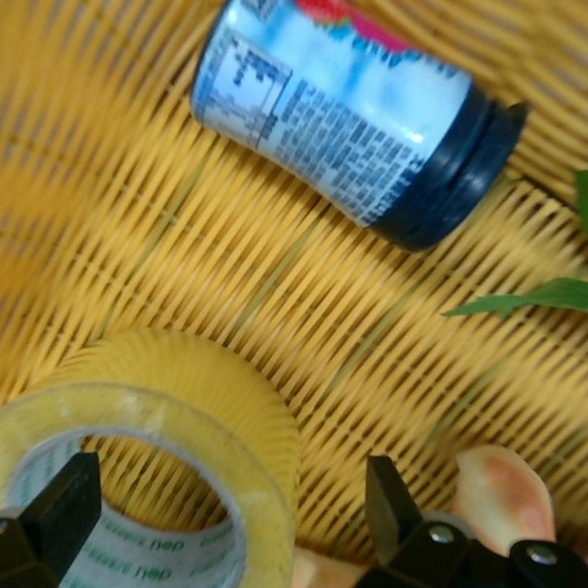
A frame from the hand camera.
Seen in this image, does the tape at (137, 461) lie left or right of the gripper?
left
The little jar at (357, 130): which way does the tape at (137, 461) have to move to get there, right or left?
right
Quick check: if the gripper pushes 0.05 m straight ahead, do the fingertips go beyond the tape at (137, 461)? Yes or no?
Yes
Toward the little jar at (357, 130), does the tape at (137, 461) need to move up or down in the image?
up
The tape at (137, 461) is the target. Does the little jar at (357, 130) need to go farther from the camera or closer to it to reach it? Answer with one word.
farther
